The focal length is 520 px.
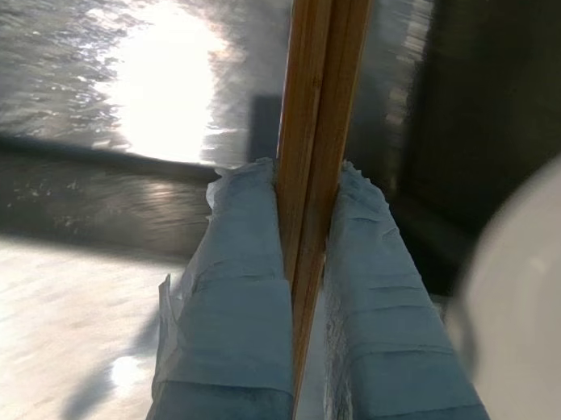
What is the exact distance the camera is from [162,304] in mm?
244

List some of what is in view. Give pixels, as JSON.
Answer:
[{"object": "chopsticks", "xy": [327, 39]}]

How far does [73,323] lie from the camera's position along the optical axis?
9.43 inches

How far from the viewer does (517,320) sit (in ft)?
0.801

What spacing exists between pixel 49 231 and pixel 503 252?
0.210 metres

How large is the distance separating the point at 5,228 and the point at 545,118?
27.2 cm

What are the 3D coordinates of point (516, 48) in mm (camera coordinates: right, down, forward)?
(130, -90, 298)

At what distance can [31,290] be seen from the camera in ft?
0.772

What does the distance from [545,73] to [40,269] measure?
10.52 inches

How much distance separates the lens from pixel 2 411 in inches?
9.47

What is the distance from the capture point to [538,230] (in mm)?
237

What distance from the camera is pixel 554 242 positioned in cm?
24.2

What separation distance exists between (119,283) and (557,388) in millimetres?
209

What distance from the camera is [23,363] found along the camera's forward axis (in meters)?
0.240

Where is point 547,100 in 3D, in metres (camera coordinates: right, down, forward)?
(0.134, -0.055, 0.271)
